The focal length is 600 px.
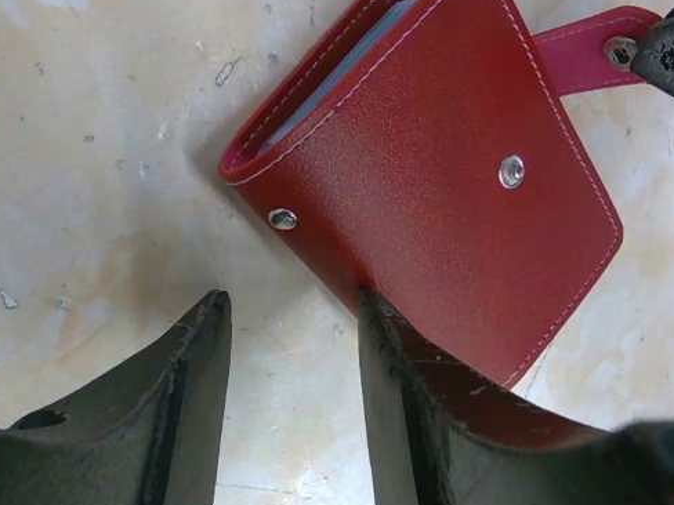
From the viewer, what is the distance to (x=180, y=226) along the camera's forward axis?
14.3cm

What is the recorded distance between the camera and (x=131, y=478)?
61mm

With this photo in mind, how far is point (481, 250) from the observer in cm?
16.1

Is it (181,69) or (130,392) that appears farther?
(181,69)

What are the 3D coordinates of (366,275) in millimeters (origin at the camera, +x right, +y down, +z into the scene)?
(7, 5, 147)

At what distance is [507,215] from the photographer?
163 millimetres

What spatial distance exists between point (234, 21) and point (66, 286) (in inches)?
2.88

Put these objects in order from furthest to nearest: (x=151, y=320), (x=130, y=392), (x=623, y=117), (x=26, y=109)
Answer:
(x=623, y=117) → (x=151, y=320) → (x=26, y=109) → (x=130, y=392)

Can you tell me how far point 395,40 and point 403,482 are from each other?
9.4 cm

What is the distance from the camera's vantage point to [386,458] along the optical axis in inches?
4.10

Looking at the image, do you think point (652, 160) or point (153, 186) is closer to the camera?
point (153, 186)

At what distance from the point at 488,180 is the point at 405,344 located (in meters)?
0.066

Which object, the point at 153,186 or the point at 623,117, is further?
the point at 623,117

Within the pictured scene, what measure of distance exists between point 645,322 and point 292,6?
0.595 ft

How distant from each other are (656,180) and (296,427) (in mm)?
155

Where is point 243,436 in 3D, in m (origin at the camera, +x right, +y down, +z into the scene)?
(-0.026, 0.051, 0.165)

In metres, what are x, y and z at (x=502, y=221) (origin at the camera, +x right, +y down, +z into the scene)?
(0.043, -0.008, 0.162)

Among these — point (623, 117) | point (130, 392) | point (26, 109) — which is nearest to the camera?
point (130, 392)

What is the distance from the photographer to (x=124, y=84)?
0.424 feet

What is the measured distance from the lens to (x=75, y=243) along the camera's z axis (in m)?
0.132

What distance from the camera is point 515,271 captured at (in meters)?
0.169

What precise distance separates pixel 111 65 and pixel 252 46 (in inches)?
1.32

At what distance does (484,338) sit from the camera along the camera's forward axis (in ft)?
0.554
